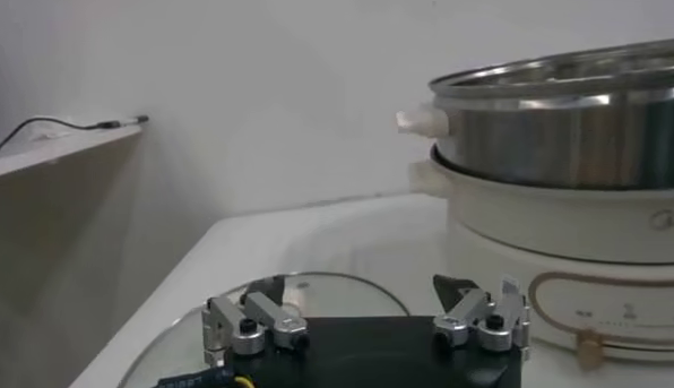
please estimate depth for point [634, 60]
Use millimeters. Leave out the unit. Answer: 406
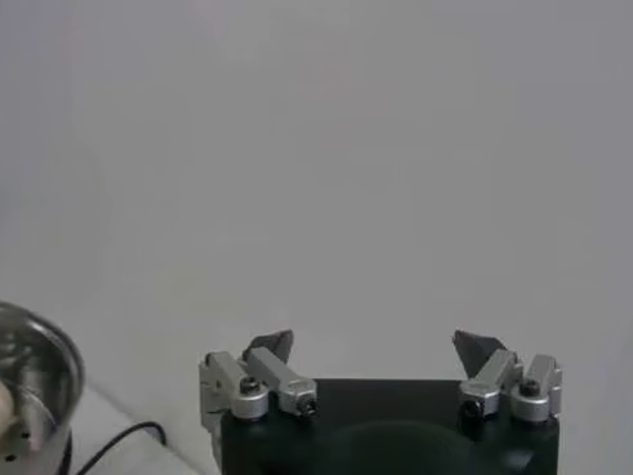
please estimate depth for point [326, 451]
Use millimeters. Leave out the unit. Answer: 124
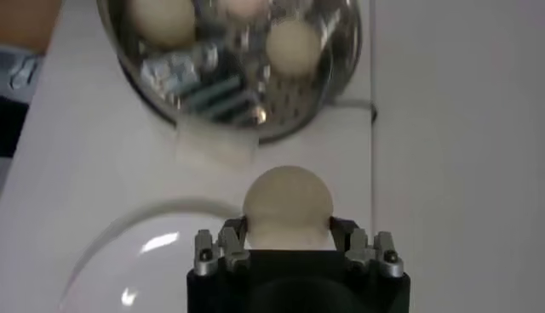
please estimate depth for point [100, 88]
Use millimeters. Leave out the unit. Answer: 449
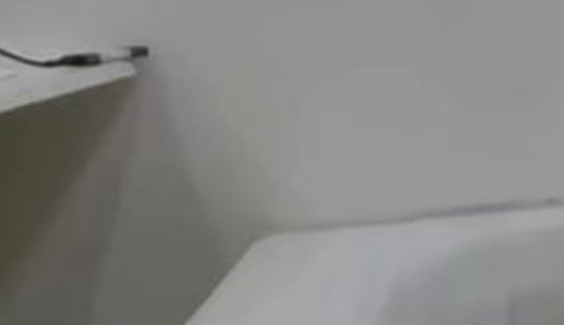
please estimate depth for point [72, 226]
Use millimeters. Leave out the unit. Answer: 829
